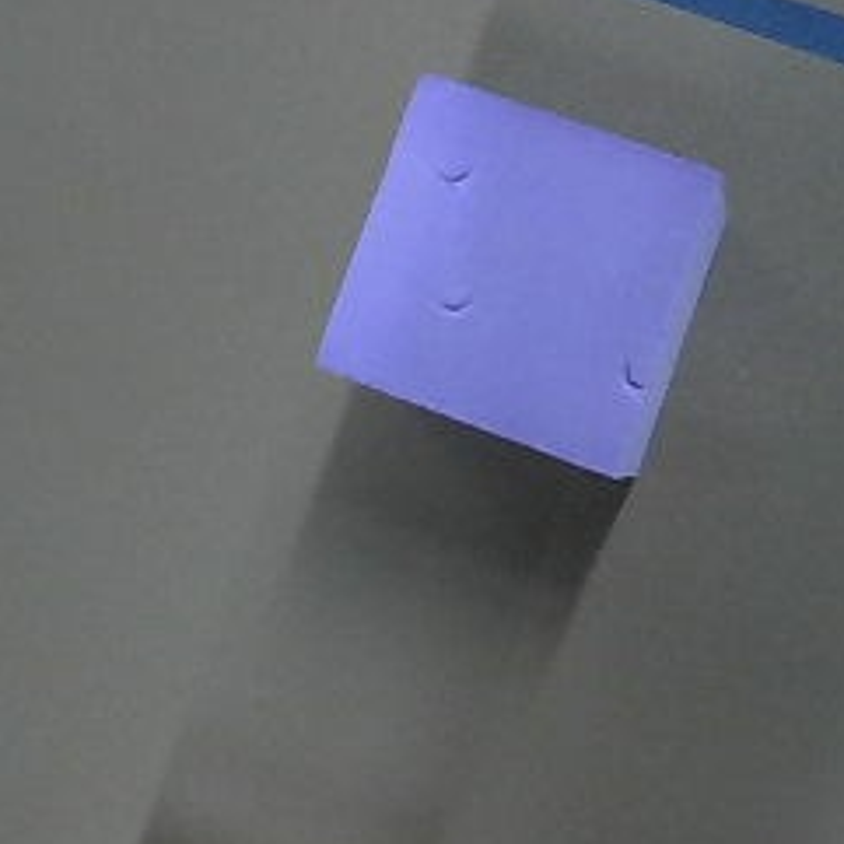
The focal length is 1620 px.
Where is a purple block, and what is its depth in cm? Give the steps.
Location: (530, 260)
Edge pixels: (369, 220), (686, 331)
Size in pixels = sqrt((686 - 369)^2 + (331 - 220)^2) = 336 px
Real size: about 6.3 cm
Depth = focal length * real size / size in pixels = 1620 * 6.3 / 336 = 30.4 cm
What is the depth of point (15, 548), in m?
0.375
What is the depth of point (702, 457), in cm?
35.1
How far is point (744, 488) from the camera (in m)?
0.349
